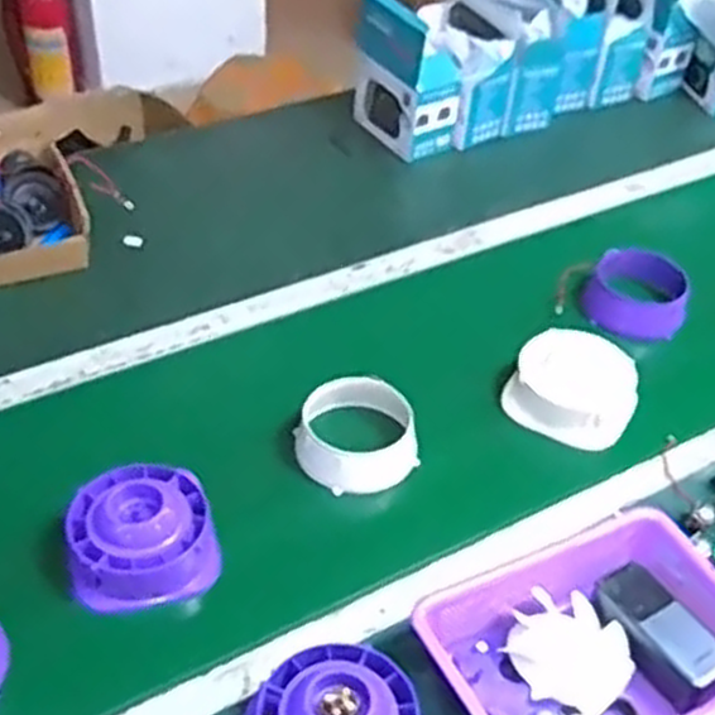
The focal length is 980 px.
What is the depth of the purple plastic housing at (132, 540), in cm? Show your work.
Edges: (62, 543), (219, 543)
Physical size ~ 14.9 cm
Size in the image = 219 - 62 = 157 px
Distance from the camera = focal length * physical size / size in the image = 980 * 14.9 / 157 = 93.0 cm
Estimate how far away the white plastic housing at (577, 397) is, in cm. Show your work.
Edges: (516, 360), (634, 414)
Physical size ~ 14.7 cm
Size in the image = sqrt((634 - 516)**2 + (414 - 360)**2) = 130 px
Distance from the camera = focal length * physical size / size in the image = 980 * 14.7 / 130 = 110.8 cm
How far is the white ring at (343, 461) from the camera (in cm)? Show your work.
Edges: (293, 436), (417, 436)
Physical size ~ 13.0 cm
Size in the image = 417 - 293 = 124 px
Distance from the camera = focal length * physical size / size in the image = 980 * 13.0 / 124 = 102.7 cm
